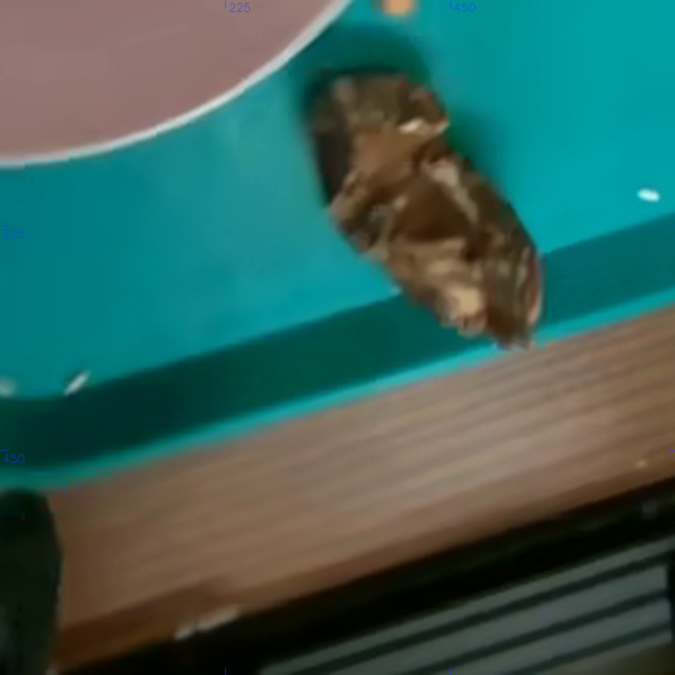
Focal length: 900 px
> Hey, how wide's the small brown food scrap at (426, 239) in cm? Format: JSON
{"answer_cm": 2.9}
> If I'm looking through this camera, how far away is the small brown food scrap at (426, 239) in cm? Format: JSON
{"answer_cm": 17.5}
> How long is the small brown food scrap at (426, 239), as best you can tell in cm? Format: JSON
{"answer_cm": 6.5}
